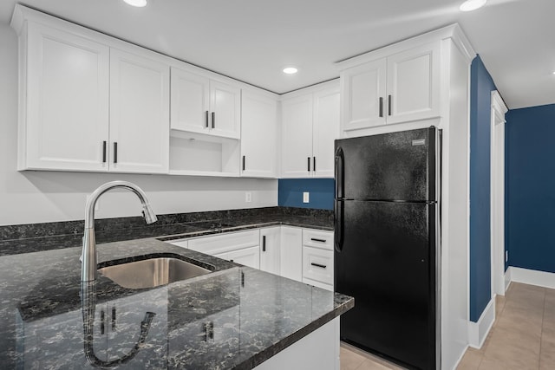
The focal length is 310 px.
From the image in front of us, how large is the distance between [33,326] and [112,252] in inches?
33.2

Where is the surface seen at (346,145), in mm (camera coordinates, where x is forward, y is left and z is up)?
(2361, -517, 299)

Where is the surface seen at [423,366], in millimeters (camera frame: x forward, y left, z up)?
(1983, -921, -1143)

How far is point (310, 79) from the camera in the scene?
310 centimetres

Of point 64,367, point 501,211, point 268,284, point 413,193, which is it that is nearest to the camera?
point 64,367

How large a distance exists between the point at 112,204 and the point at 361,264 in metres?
1.98

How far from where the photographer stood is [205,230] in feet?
8.16

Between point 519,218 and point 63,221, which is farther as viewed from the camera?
point 519,218

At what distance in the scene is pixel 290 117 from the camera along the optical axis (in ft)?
11.4

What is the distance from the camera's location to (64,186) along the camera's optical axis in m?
2.29

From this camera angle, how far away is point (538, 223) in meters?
3.88

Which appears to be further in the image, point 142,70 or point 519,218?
point 519,218

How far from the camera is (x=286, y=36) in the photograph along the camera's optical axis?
221cm

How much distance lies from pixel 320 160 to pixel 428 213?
141cm

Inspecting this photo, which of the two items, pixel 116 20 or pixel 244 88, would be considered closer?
pixel 116 20

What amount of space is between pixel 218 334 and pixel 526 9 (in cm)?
239

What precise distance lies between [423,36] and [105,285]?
233 centimetres

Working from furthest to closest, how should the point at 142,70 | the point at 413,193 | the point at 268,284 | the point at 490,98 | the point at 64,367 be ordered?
the point at 490,98, the point at 142,70, the point at 413,193, the point at 268,284, the point at 64,367

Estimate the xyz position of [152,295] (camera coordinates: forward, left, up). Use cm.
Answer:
(95, 38, -33)

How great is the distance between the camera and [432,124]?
2117 millimetres

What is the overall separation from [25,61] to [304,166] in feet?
7.77

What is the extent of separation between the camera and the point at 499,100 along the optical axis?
11.3ft

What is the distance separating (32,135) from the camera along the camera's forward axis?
192 centimetres
